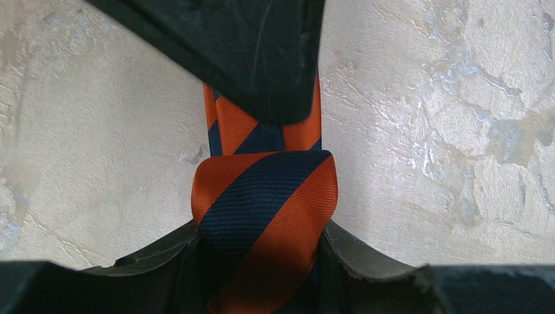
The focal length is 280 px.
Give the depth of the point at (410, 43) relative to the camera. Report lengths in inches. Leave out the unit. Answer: 6.1
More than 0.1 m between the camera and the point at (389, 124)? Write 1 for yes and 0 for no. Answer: 1
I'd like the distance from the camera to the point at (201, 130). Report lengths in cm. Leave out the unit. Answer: 15.5
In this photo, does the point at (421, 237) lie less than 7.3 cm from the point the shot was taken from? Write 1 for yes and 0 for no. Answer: 0
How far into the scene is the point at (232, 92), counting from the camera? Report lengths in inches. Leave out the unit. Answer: 2.6
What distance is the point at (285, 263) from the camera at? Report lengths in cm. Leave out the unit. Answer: 8.9
